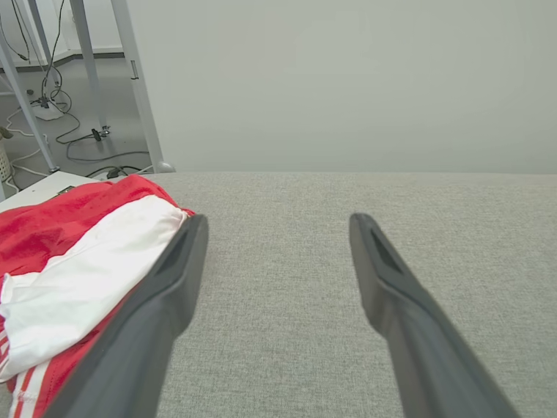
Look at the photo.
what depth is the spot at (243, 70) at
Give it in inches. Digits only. 24.5
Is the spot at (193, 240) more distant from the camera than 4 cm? yes
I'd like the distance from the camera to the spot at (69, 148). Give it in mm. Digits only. 1471
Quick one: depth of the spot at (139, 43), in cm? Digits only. 62.1
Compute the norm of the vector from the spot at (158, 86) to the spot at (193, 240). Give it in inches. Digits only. 25.7
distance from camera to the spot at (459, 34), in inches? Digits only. 21.5
